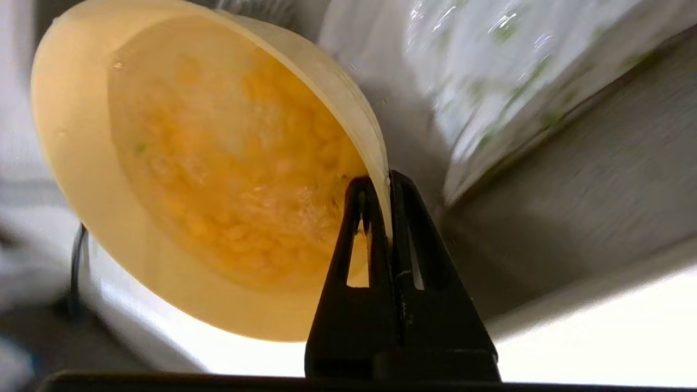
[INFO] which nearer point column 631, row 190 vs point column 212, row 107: point column 212, row 107
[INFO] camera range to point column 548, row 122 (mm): 353
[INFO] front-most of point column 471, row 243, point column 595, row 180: point column 595, row 180
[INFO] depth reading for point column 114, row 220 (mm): 179
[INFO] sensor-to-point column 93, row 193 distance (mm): 170
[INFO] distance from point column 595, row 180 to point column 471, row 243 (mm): 160
